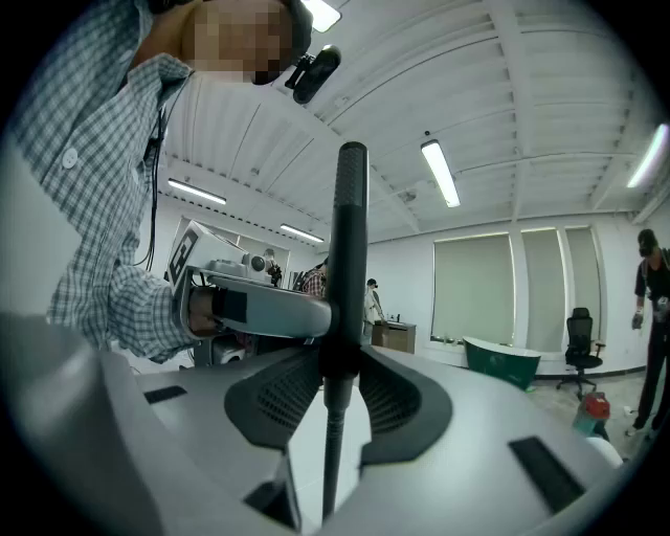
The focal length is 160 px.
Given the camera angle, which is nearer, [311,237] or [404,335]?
[404,335]

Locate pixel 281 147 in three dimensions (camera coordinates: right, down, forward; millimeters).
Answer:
(-818, -1730, 1914)

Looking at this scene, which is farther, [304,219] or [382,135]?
[304,219]

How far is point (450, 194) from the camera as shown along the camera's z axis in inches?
70.66

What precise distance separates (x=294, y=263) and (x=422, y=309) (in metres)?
4.307

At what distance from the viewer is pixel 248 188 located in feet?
9.557

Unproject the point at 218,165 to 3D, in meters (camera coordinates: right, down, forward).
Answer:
(-2.180, -1.830, 2.200)

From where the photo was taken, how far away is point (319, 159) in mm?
2138

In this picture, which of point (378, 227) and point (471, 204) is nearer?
point (471, 204)

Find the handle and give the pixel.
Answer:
[349, 242]

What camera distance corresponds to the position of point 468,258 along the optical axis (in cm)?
279.4

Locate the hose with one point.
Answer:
(331, 462)

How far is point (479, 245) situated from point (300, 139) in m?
3.842

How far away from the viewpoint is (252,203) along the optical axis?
348.7 centimetres

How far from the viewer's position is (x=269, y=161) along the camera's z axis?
219.4 centimetres

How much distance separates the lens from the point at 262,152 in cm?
199.5

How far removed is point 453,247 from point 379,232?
1.981 metres

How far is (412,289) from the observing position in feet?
11.507

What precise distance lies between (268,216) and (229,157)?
6.898ft
